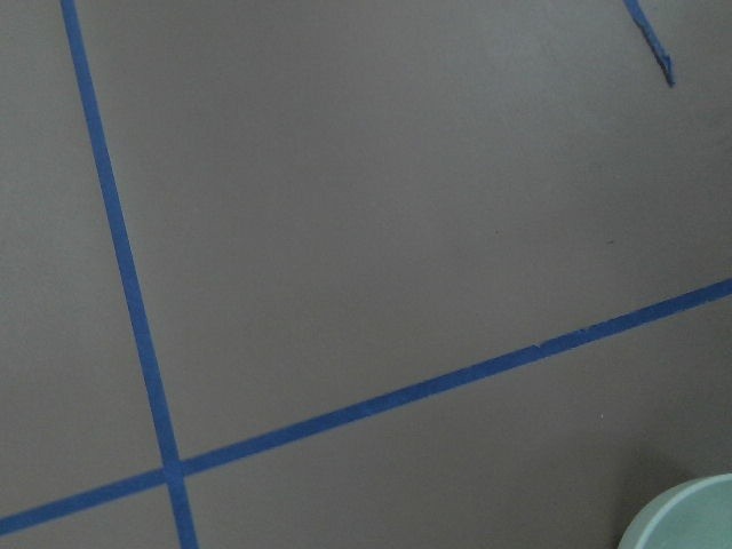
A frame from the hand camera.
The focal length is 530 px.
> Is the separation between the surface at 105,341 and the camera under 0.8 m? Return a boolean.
true
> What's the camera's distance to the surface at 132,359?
0.335 m
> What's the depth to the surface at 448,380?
0.335 m
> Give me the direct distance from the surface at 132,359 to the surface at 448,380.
0.200 m
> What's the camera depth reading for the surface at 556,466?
0.325 m
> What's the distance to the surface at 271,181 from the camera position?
0.362 m
